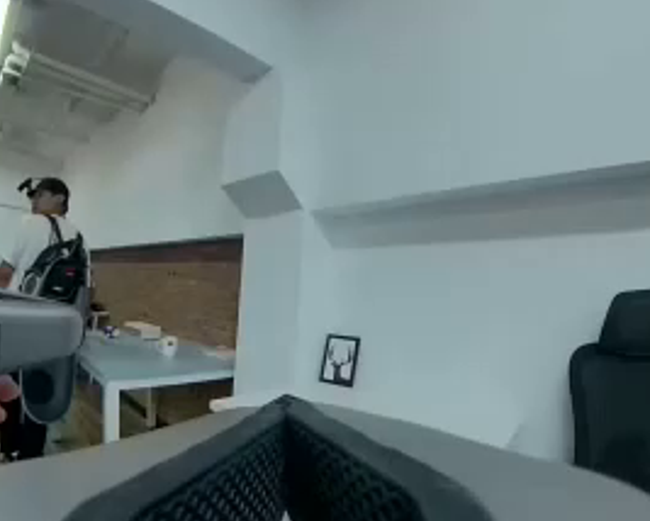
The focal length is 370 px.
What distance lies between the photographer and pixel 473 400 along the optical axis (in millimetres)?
1184

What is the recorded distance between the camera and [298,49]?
1.54m

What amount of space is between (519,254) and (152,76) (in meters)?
3.44

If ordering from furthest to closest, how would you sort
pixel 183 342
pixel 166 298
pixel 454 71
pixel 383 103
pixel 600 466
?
pixel 166 298
pixel 183 342
pixel 383 103
pixel 454 71
pixel 600 466

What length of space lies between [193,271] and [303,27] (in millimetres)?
1662

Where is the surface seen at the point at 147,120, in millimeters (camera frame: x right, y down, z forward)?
(-1630, -1272, 2983)

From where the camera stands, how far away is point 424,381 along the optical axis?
51.31 inches

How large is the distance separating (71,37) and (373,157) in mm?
2999

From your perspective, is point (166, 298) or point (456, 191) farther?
point (166, 298)

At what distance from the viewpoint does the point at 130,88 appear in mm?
2848

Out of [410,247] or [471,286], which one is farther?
[410,247]

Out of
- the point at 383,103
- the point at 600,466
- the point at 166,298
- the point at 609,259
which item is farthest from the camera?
the point at 166,298

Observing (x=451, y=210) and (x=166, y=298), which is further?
(x=166, y=298)

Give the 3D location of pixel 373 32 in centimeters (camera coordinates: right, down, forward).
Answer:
(22.4, -96.9, 139.6)

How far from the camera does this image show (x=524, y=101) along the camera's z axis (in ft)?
3.28

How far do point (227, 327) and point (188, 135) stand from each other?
4.578 ft

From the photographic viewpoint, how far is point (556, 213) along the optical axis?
1.08 meters

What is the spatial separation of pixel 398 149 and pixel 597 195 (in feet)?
2.24

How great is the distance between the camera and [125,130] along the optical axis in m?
3.35

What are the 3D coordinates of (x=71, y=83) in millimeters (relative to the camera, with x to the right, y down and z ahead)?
(-2223, -1523, 2566)

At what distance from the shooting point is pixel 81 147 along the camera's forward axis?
4616 mm

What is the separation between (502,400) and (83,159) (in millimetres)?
5466

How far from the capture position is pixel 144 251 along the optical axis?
2.90 metres
